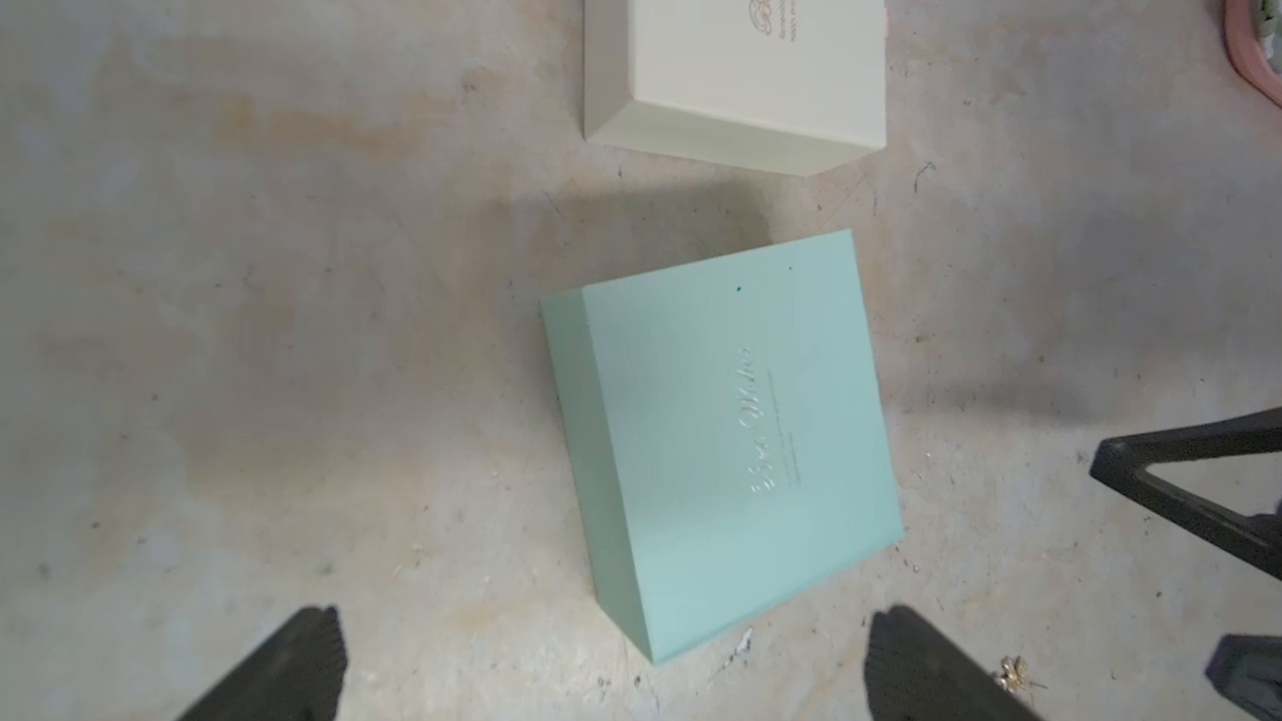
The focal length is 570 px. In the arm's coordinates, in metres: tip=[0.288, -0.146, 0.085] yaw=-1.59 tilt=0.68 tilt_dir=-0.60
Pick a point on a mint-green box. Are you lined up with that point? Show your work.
Mint-green box: pixel (714, 370)
Spot straight below the gripper: (480, 511)
Gap right in the picture ≈ 0.054 m
Gap up in the picture ≈ 0.037 m
Picture right, in the arm's axes = (cos(yaw), sin(yaw)) = (cos(-1.59), sin(-1.59)) = (-0.019, -1.000)
Picture up, in the arm's axes = (-sin(yaw), cos(yaw)) = (1.000, -0.019)
Move = gap right * picture right + gap up * picture up = 0.054 * (-0.019, -1.000) + 0.037 * (1.000, -0.019) = (0.036, -0.055) m
Target = tip + move = (0.288, -0.146) + (0.036, -0.055) = (0.324, -0.201) m
Distance to move = sqrt(0.036^2 + (-0.055)^2) = 0.066 m
Lined up (within 0.02 m)? 0.066 >= 0.02, so no
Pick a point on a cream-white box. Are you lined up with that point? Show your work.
Cream-white box: pixel (736, 17)
Spot straight below the gripper: (480, 511)
Gap right in the picture ≈ 0.062 m
Gap up in the picture ≈ 0.131 m
Picture right, in the arm's axes = (cos(yaw), sin(yaw)) = (cos(-1.59), sin(-1.59)) = (-0.019, -1.000)
Picture up, in the arm's axes = (-sin(yaw), cos(yaw)) = (1.000, -0.019)
Move = gap right * picture right + gap up * picture up = 0.062 * (-0.019, -1.000) + 0.131 * (1.000, -0.019) = (0.130, -0.064) m
Target = tip + move = (0.288, -0.146) + (0.130, -0.064) = (0.418, -0.210) m
Distance to move = sqrt(0.130^2 + (-0.064)^2) = 0.145 m
Lined up (within 0.02 m)? 0.145 >= 0.02, so no
